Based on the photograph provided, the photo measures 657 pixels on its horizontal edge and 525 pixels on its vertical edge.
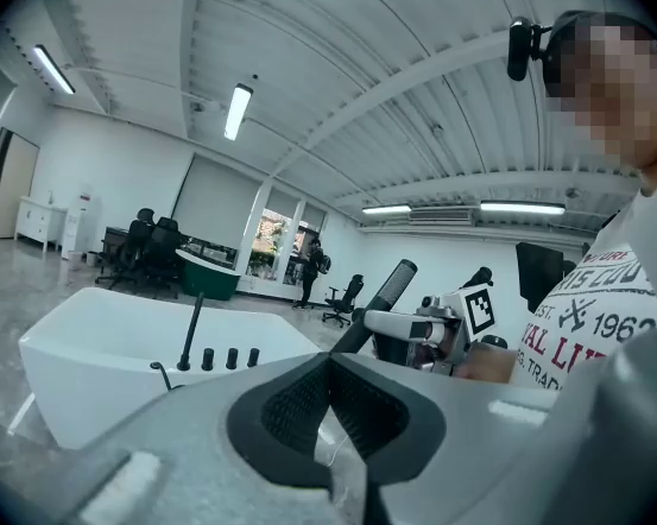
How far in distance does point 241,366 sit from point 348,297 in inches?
118.79

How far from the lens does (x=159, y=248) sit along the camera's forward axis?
2.094 meters

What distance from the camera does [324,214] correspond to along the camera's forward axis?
4746 millimetres

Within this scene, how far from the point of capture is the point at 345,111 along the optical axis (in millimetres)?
1642

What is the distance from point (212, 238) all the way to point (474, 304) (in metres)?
4.086

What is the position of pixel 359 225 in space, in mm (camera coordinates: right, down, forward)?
(940, -1143, 5367)

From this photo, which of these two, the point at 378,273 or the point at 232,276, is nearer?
the point at 232,276

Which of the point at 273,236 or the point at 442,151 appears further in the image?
the point at 273,236

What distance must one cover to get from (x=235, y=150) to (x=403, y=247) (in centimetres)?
431.0

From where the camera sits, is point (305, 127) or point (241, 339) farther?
point (305, 127)

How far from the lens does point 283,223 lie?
13.516 feet

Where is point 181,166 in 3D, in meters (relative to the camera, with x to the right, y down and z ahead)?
(-2.772, -1.843, 2.586)

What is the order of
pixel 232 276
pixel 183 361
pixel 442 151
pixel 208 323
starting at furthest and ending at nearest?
pixel 232 276
pixel 442 151
pixel 208 323
pixel 183 361

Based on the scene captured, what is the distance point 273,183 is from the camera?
378.7 centimetres

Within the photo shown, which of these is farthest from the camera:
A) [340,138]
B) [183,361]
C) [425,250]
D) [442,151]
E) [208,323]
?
[425,250]

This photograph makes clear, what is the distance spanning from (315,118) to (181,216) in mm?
3035

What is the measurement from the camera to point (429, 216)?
3269 millimetres

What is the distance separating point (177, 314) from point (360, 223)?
16.566 ft

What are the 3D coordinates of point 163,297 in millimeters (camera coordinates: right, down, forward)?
(-2384, 495, 2003)

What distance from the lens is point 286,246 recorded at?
13.864 ft

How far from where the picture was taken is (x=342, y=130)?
2.058 metres

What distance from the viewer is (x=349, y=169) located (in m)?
2.971

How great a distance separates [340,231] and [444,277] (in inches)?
114.98
